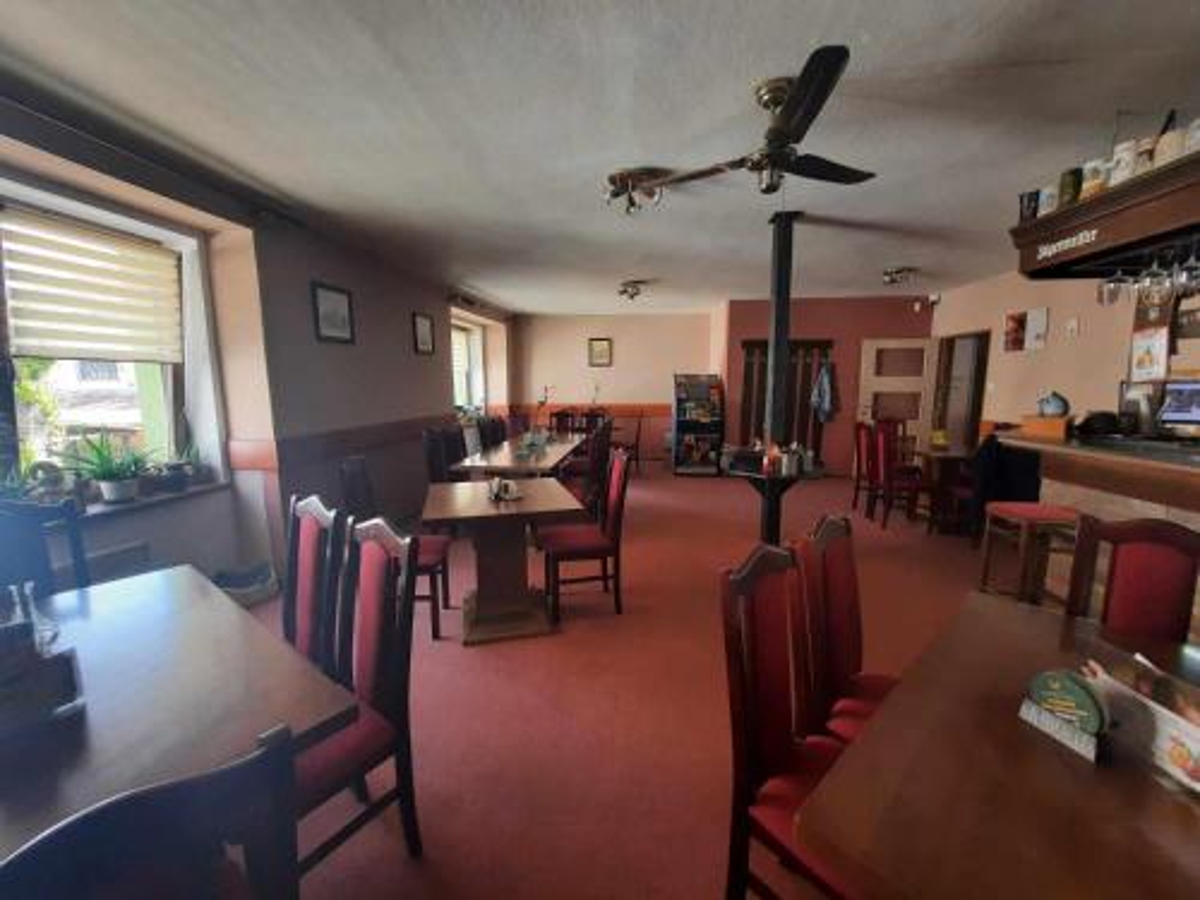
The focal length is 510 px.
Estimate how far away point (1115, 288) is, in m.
2.571
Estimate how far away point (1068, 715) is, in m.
0.896
